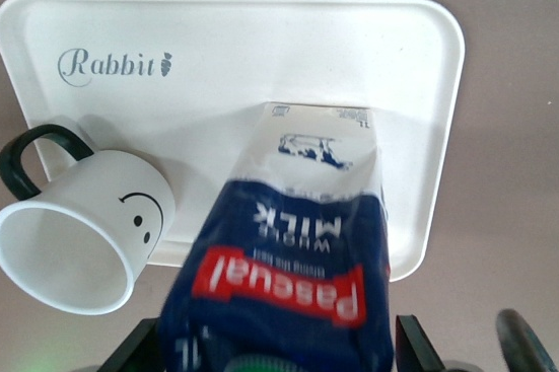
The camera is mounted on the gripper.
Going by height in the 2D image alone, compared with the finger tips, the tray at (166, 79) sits higher.
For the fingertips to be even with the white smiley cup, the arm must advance 0.14 meters.
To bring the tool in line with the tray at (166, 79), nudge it left.
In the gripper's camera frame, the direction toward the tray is up.
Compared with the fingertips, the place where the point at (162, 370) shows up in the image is lower.
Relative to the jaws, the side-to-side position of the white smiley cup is 0.16 meters left.
